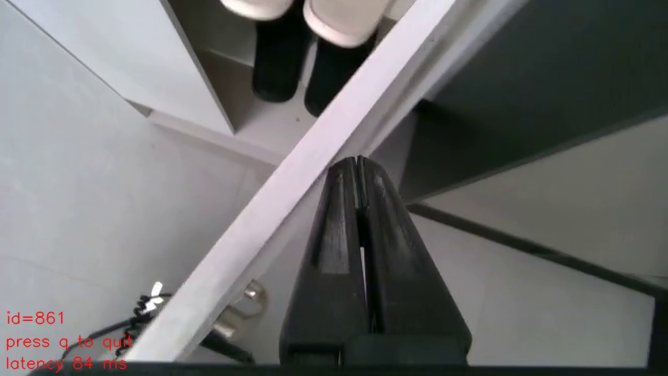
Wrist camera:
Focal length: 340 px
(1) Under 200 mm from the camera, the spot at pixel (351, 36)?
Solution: no
